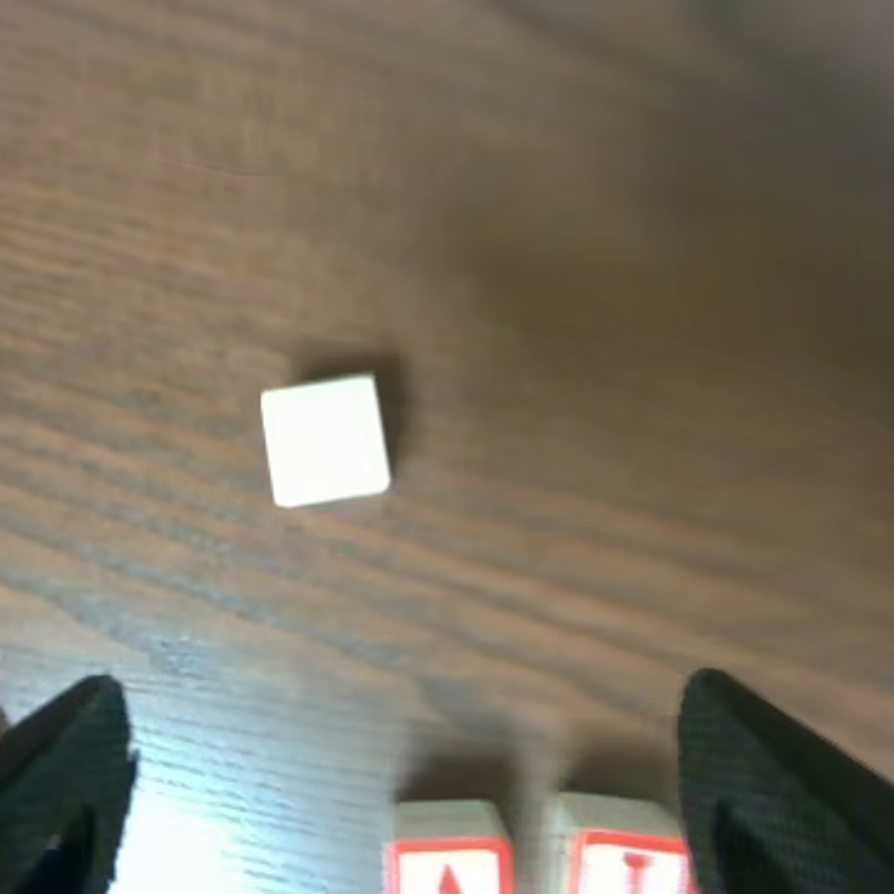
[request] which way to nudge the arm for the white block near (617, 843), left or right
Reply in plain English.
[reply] The white block near (617, 843)? right.
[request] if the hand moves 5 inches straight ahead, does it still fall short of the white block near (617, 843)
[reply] no
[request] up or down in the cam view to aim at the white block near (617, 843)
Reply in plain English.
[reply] Nudge it down.
